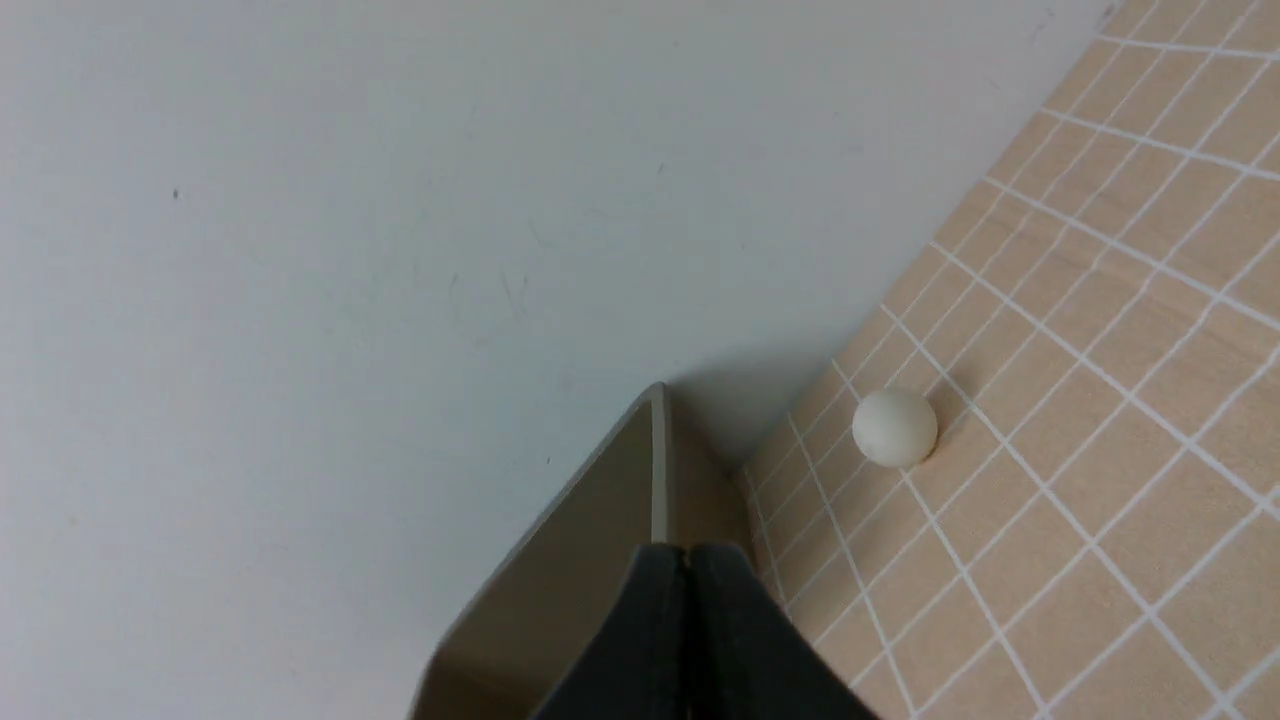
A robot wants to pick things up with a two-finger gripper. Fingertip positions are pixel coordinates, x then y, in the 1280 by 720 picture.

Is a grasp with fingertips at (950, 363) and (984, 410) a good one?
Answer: No

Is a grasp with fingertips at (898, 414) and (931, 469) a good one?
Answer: Yes

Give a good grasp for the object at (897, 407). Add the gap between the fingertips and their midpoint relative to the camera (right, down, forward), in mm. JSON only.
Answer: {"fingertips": [[877, 480], [951, 402]], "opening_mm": 54, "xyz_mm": [125, 33, 446]}

